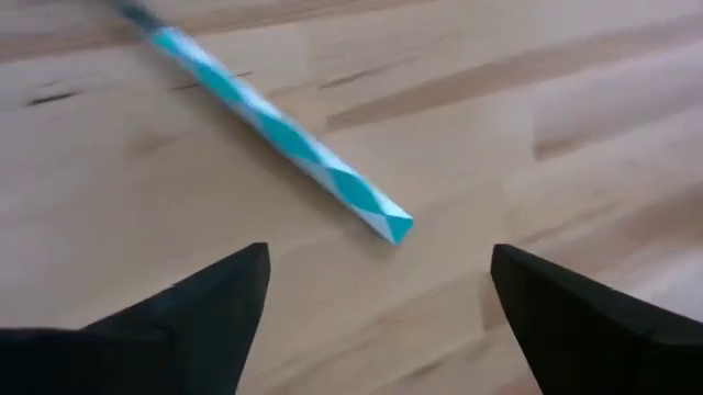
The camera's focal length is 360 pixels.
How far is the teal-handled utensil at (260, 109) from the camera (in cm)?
13.2
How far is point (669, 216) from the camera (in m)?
0.267
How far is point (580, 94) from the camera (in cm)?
20.0
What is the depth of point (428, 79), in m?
0.159
